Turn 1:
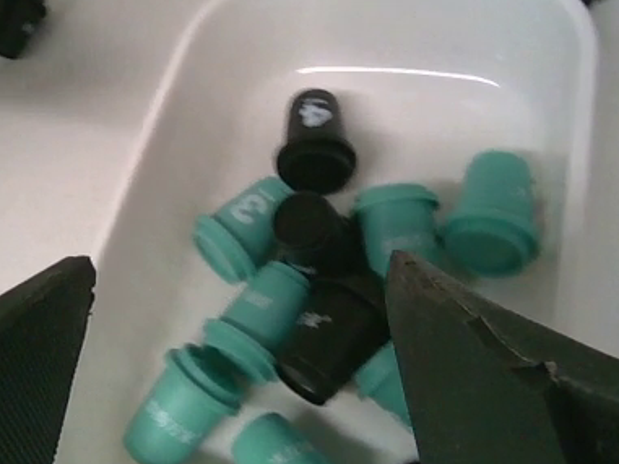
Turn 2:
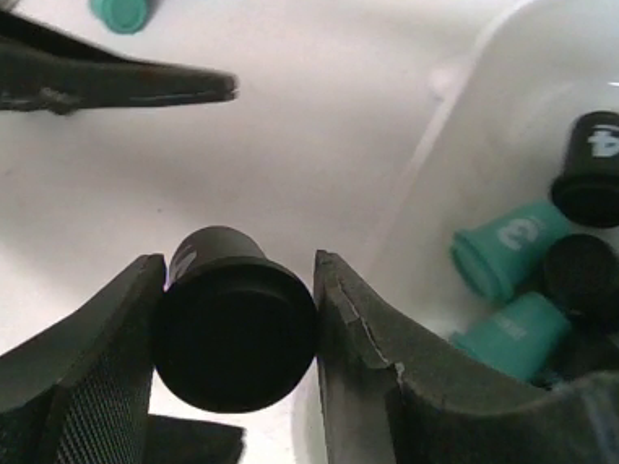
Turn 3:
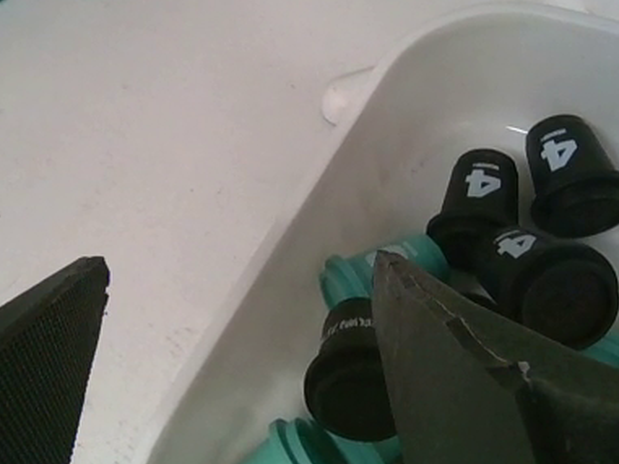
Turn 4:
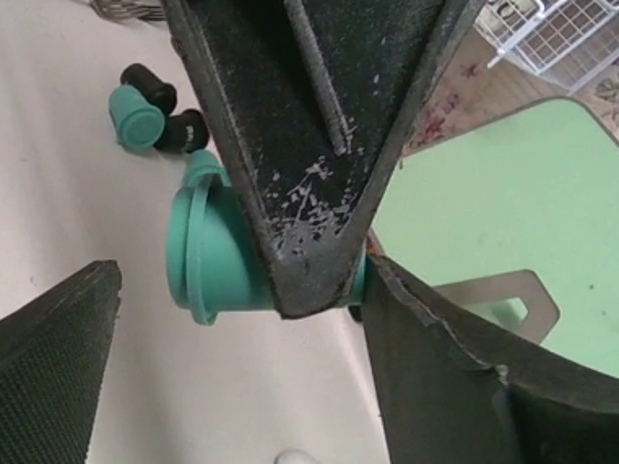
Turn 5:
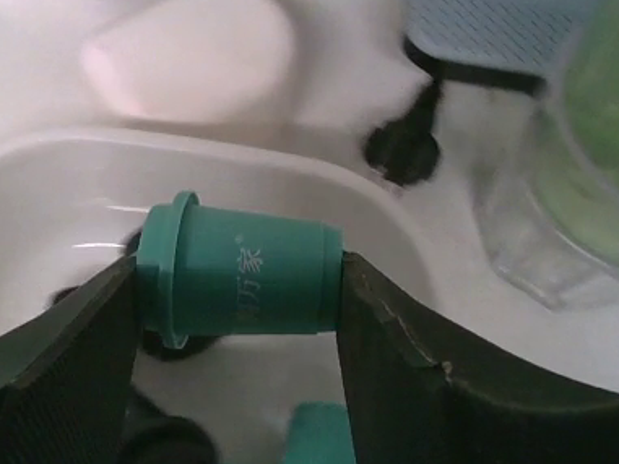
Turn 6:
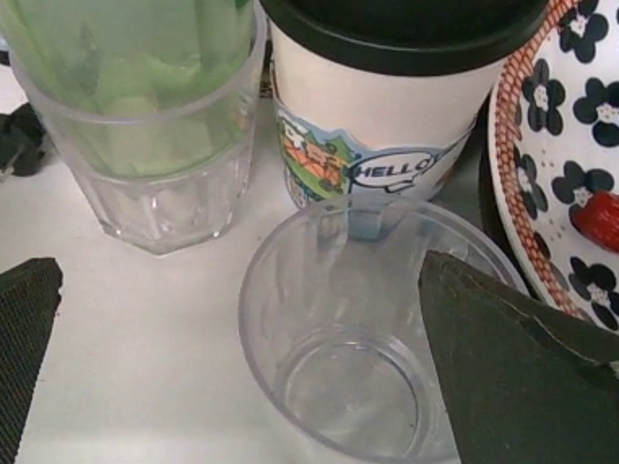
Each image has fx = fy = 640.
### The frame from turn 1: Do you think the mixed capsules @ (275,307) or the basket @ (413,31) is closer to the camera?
The mixed capsules

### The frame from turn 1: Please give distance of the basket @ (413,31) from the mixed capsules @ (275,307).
About 5.6 inches

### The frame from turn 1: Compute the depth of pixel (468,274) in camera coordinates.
About 10.5 inches

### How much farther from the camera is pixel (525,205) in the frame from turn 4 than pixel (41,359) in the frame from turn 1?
18.2 inches

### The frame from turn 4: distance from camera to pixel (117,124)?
About 17.2 inches

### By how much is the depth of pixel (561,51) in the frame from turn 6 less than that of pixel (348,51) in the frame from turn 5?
2.0 inches

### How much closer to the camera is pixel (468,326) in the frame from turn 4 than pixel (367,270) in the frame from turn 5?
1.3 inches

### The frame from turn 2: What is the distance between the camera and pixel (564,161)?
About 11.0 inches

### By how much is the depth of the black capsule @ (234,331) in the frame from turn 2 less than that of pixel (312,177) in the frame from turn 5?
3.0 inches

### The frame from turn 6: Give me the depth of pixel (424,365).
About 9.1 inches

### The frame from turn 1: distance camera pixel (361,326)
About 9.4 inches

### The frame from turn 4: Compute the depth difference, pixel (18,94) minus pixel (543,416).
About 12.9 inches

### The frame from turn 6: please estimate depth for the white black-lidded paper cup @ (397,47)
About 6.6 inches

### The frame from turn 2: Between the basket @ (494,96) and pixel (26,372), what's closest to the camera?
Pixel (26,372)

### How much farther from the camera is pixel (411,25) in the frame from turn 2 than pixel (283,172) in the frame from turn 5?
6.7 inches

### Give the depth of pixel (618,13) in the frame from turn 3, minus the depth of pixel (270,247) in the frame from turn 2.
-3.5 inches

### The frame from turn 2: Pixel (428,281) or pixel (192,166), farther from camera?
Pixel (192,166)

